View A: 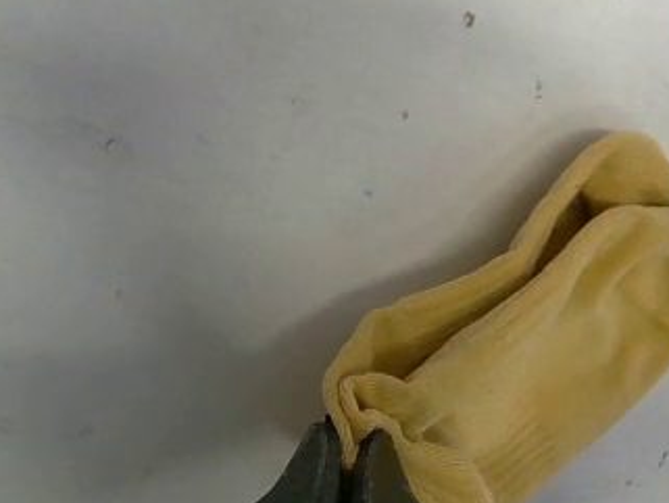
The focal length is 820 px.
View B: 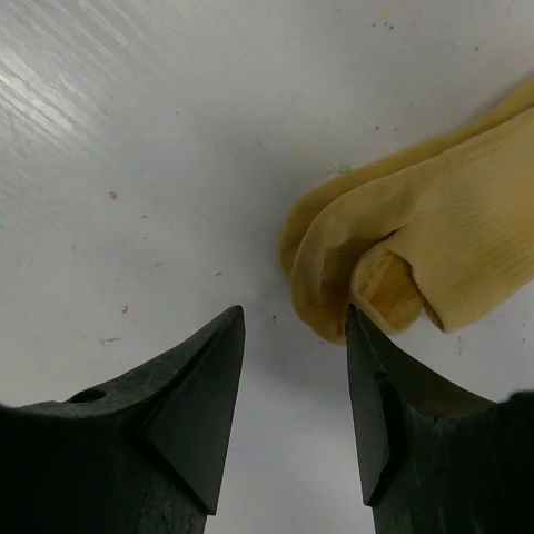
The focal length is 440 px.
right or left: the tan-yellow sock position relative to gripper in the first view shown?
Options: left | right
right
